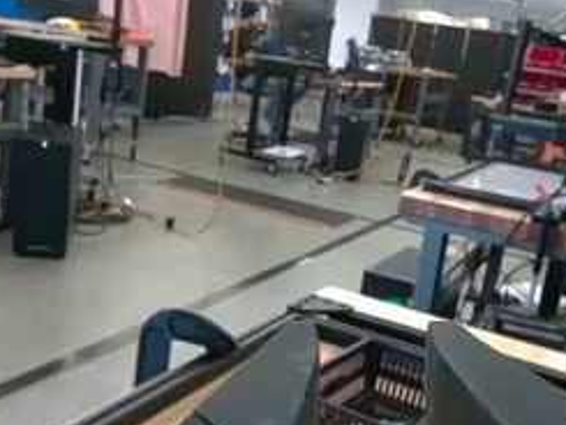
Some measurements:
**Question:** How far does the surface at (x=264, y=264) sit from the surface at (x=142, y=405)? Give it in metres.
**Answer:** 3.51

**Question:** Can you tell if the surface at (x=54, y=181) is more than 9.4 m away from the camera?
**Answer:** no

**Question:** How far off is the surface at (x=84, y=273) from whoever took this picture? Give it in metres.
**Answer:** 3.63

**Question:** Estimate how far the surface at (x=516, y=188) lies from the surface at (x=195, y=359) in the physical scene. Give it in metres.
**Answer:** 1.49

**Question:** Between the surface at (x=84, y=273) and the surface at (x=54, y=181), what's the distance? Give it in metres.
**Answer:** 0.51

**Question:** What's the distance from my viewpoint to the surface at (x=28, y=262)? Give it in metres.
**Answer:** 3.72

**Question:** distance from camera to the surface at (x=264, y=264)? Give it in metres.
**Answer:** 4.13

